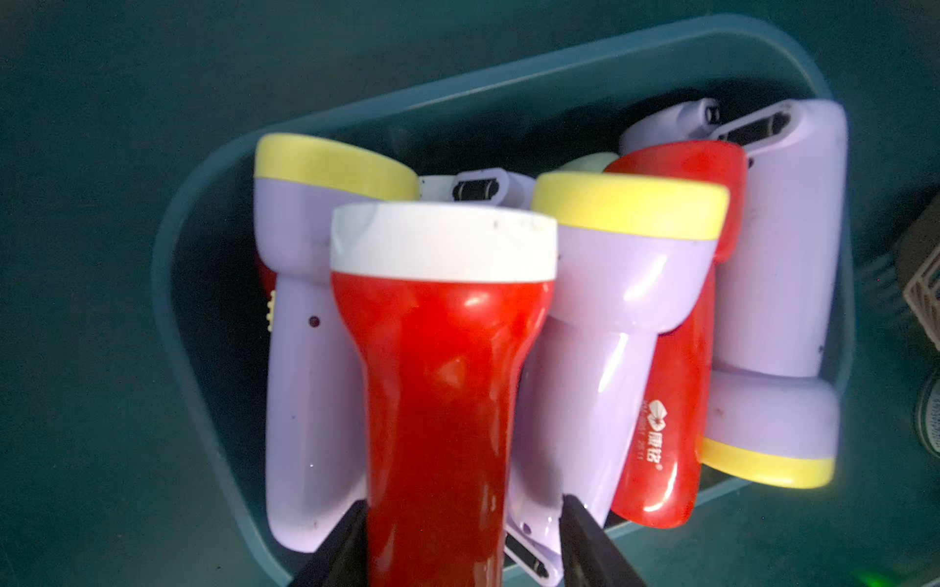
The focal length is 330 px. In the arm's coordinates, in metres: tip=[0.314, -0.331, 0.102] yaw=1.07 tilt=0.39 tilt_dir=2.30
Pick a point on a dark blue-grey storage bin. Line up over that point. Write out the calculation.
Dark blue-grey storage bin: at (524, 115)
Spot straight below the gripper: (466, 490)
Gap right in the picture ≈ 0.027 m
Gap up in the picture ≈ 0.114 m
Picture right, in the arm's axes = (cos(yaw), sin(yaw)) = (cos(1.07), sin(1.07)) = (0.480, 0.877)
Picture up, in the arm's axes = (-sin(yaw), cos(yaw)) = (-0.877, 0.480)
Move = gap right * picture right + gap up * picture up = 0.027 * (0.480, 0.877) + 0.114 * (-0.877, 0.480) = (-0.087, 0.078) m
New position = tip + move = (0.314, -0.331) + (-0.087, 0.078) = (0.227, -0.253) m
Distance to move = sqrt((-0.087)^2 + 0.078^2) = 0.117 m
Lined up before the move (within 0.02 m)? 0.117 >= 0.02, so no
